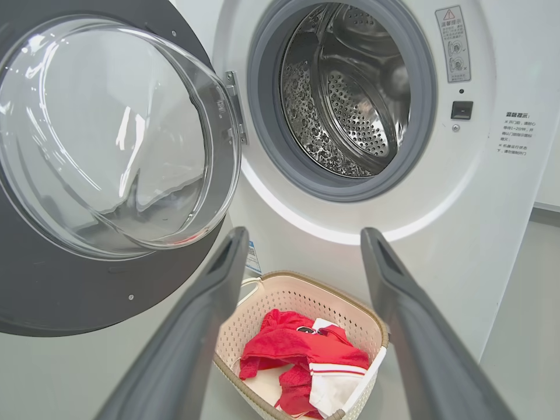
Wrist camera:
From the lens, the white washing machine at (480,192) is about 34.2 cm away.
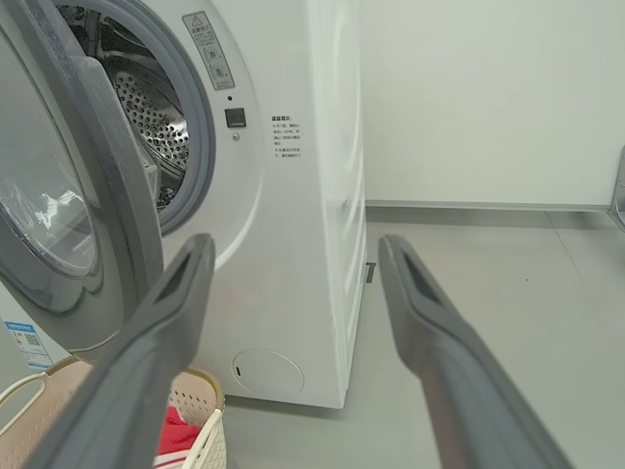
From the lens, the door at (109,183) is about 27.1 cm away.
